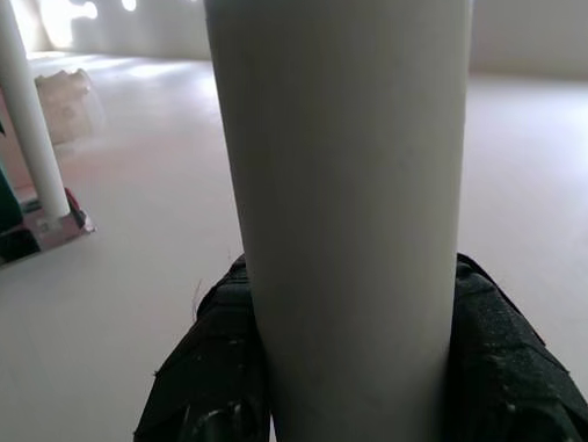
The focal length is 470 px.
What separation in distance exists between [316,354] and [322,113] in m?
0.03

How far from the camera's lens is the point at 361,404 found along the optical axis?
0.07m

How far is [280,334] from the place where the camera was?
0.07 metres

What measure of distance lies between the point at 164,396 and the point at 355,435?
0.03 m

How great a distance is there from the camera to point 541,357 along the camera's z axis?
0.06m

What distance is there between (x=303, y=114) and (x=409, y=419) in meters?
0.04

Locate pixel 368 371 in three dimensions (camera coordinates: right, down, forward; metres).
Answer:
(0.010, 0.020, 0.063)

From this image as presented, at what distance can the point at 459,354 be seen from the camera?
0.07 meters

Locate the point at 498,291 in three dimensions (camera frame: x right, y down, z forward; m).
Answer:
(0.032, 0.011, 0.072)

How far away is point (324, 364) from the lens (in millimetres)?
64

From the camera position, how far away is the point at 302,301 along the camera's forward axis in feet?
0.20

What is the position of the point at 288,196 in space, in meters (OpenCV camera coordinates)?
(-0.001, -0.003, 0.057)

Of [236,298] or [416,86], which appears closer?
[416,86]

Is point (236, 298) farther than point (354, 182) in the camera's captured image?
Yes

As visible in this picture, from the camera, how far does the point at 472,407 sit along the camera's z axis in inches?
2.39

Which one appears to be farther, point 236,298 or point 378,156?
point 236,298

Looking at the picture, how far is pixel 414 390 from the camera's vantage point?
0.214 feet

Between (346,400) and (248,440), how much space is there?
0.047ft

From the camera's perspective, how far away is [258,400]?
63mm

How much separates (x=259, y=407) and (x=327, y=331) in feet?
0.05
